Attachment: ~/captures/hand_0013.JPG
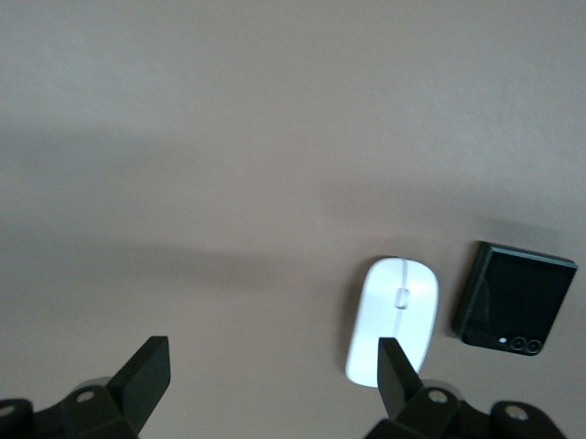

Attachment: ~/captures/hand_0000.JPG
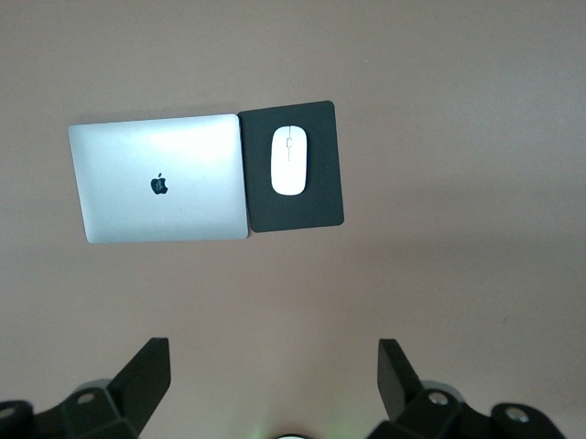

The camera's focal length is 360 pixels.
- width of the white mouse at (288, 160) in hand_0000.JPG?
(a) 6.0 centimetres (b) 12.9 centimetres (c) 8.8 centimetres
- a
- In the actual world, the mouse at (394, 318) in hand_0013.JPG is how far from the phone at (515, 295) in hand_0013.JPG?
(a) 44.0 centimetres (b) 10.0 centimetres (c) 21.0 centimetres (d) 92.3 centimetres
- b
